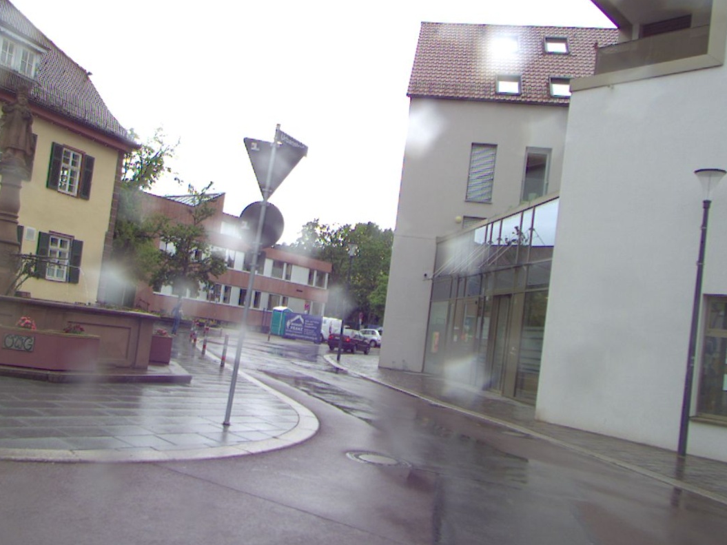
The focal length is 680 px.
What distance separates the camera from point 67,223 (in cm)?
2357

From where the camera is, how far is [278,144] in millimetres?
8665

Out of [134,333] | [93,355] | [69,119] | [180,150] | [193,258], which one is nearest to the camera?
[93,355]

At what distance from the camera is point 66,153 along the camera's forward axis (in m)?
23.6

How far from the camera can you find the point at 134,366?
11.3m

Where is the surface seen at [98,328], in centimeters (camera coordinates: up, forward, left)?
(-88, 1060, 431)

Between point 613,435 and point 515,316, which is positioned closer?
point 613,435

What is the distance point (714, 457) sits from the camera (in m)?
13.2

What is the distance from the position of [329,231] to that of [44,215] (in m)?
57.4

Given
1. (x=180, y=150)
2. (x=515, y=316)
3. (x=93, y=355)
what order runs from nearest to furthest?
(x=93, y=355) → (x=515, y=316) → (x=180, y=150)

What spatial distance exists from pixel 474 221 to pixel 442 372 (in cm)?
602

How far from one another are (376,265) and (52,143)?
54504 mm

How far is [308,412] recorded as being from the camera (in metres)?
10.7

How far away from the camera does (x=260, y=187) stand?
8517 mm

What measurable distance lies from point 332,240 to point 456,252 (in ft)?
178

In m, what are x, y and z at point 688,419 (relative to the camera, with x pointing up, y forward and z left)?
(-2.54, 12.90, -5.69)

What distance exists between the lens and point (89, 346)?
9628mm

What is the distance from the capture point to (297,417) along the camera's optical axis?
9.80m

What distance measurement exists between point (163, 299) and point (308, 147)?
48351 millimetres

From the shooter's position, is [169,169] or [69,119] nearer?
[69,119]

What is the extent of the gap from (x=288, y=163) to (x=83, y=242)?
18.2 meters

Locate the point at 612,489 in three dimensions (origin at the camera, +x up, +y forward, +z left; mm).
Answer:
(-4173, 14198, -4889)

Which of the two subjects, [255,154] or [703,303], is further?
[703,303]
